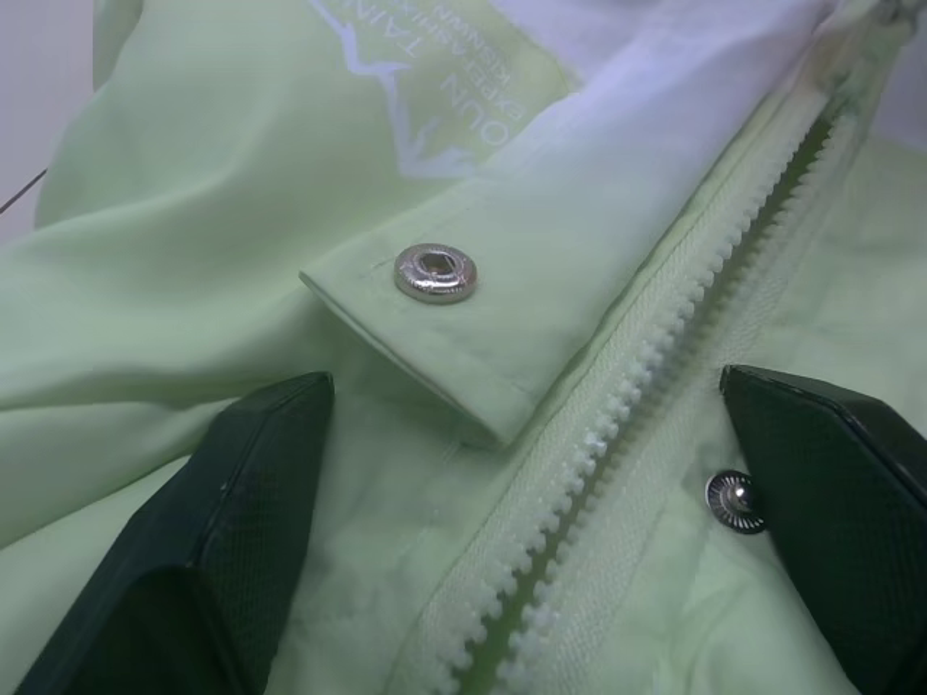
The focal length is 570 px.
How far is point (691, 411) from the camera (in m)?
0.096
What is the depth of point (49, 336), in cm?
8.5
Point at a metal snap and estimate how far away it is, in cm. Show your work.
Position in the image: (436, 274)
Opposite edges: (394, 273), (475, 273)
Span in pixels = 475 - 394 = 81 px
Actual span: about 1.3 cm
Distance = focal length * actual span / span in pixels = 570 * 1.3 / 81 = 9.1 cm
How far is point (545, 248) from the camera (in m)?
0.097
